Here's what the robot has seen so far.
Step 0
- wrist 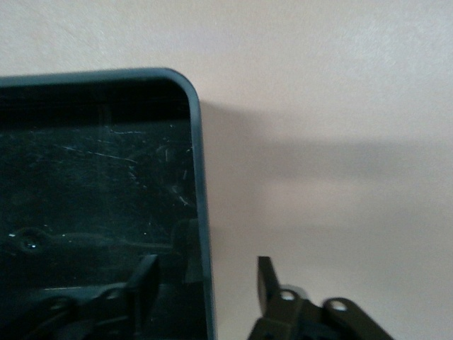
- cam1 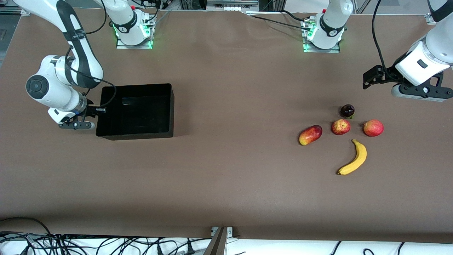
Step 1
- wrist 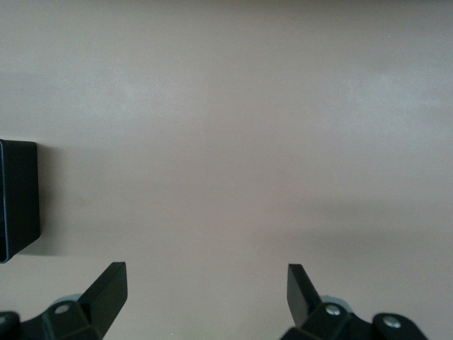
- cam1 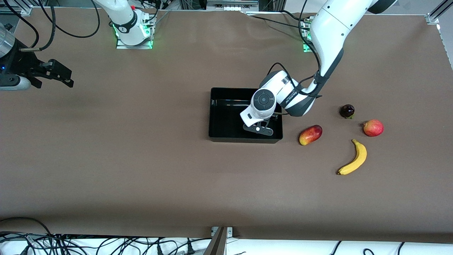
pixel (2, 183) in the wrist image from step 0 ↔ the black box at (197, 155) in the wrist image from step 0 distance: 19.6 centimetres
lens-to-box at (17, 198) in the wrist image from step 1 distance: 52.5 centimetres
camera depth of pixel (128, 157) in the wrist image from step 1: 59.3 centimetres
